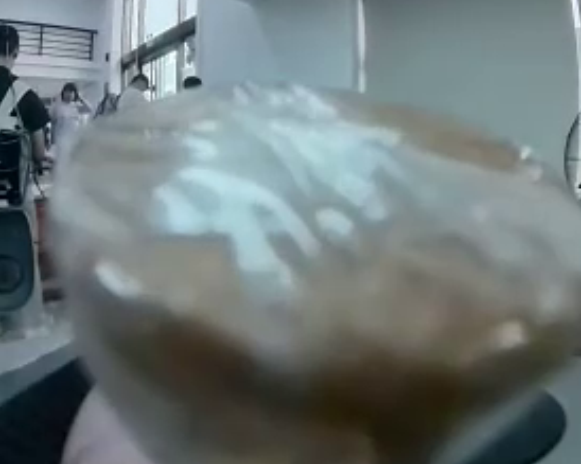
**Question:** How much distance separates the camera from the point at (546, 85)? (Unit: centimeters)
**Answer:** about 189.0 cm

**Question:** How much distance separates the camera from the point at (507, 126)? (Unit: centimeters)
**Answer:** about 216.1 cm

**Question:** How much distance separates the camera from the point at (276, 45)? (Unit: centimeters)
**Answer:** about 309.5 cm

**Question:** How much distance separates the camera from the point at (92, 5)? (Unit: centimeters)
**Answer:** about 489.0 cm

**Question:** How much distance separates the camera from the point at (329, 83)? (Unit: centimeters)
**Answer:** about 285.1 cm

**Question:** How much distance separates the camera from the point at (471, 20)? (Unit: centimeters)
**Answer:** about 205.5 cm

